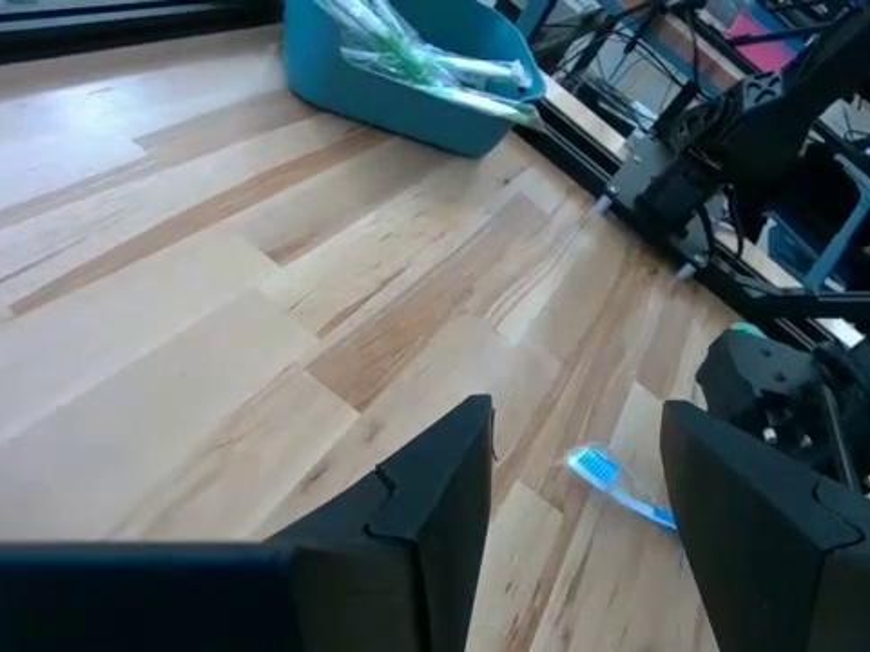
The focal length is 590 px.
distance from fingertips to the teal bin at pixel (365, 102) (cm)? Return JSON. -> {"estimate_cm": 40.6}
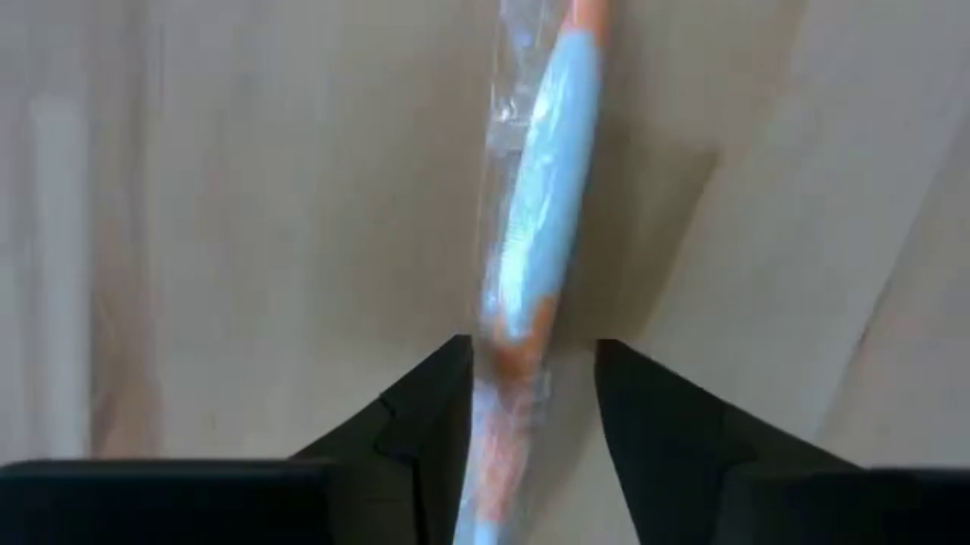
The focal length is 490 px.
distance from fingertips to the toothbrush at pixel (526, 274) (cm)? Return JSON. -> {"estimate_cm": 2.0}
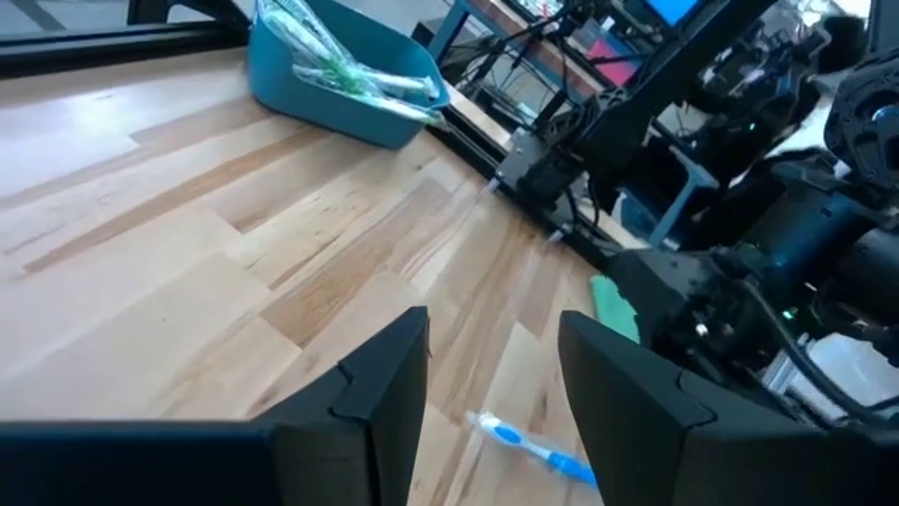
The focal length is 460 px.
distance from fingertips to the toothbrush at pixel (500, 430) (cm)? Return JSON. -> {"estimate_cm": 27.3}
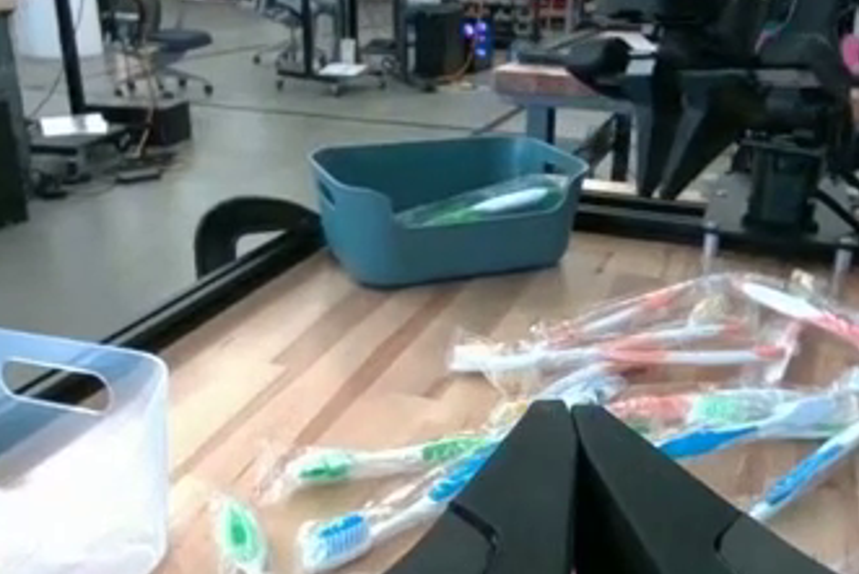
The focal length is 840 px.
distance from fingertips to the toothbrush at pixel (338, 538) (cm)? Return JSON. -> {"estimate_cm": 26.3}
